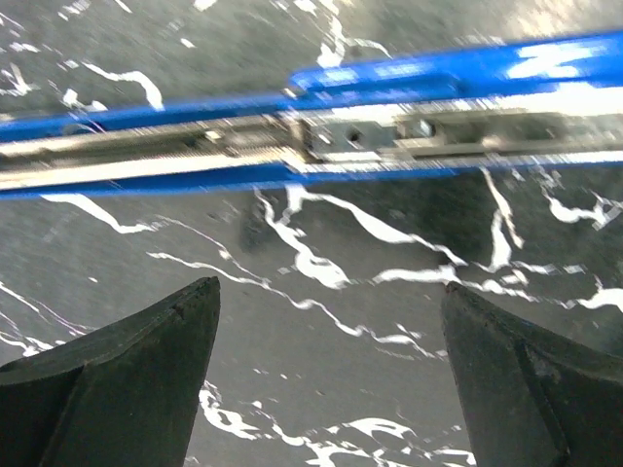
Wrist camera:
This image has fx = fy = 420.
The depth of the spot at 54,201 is 169mm.
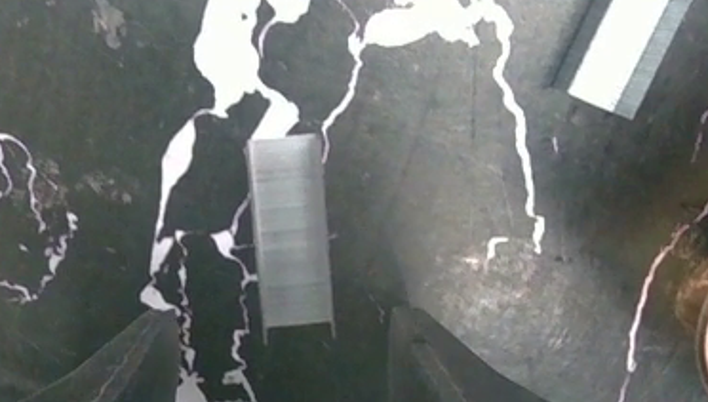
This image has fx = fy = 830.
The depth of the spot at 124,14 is 136mm.
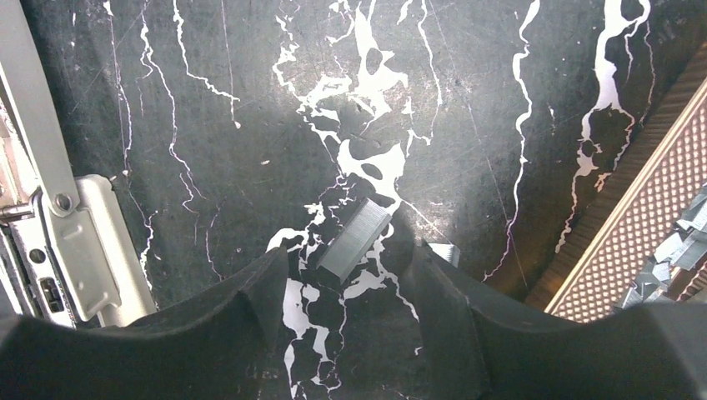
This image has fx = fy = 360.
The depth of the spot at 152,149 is 139mm.
